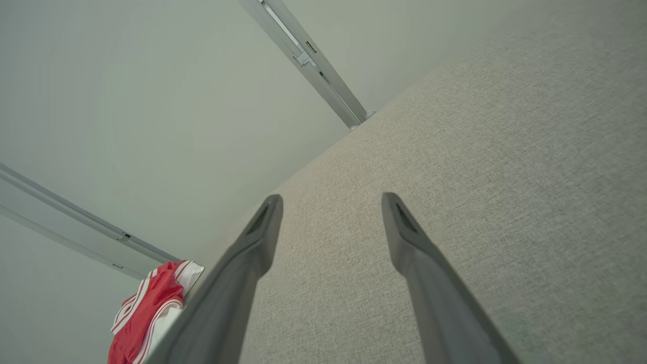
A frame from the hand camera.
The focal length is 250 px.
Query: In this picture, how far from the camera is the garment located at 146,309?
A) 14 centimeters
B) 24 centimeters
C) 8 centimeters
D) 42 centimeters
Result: D
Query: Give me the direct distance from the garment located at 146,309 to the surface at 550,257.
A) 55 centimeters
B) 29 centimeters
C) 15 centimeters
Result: A
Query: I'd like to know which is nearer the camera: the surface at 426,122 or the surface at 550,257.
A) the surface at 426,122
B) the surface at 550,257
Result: B
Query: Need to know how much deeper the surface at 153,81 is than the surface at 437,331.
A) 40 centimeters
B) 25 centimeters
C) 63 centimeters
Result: C
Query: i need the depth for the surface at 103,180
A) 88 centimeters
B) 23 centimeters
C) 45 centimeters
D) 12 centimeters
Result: A
